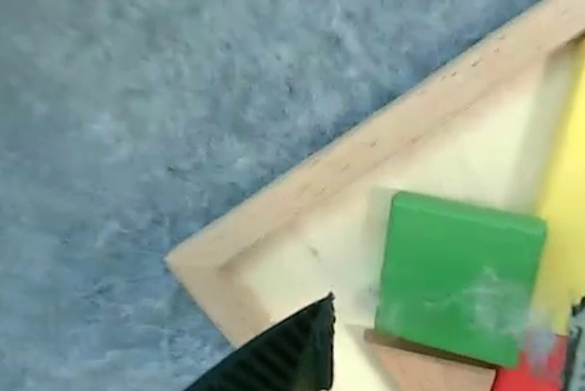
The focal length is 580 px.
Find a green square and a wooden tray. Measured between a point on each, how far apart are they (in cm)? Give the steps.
Green square: at (459, 270), depth ≈ 13.4 cm
Wooden tray: at (304, 238), depth ≈ 14.7 cm
Gap across the image ≈ 3.8 cm
Depth gap = 14.7 - 13.4 = 1.3 cm
Straight-line distance = √(gap across the image² + depth gap²) = √(3.8² + 1.3²) = 4.0 cm
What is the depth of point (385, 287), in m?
0.14
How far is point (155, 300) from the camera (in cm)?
15.7
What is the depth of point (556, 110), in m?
0.13
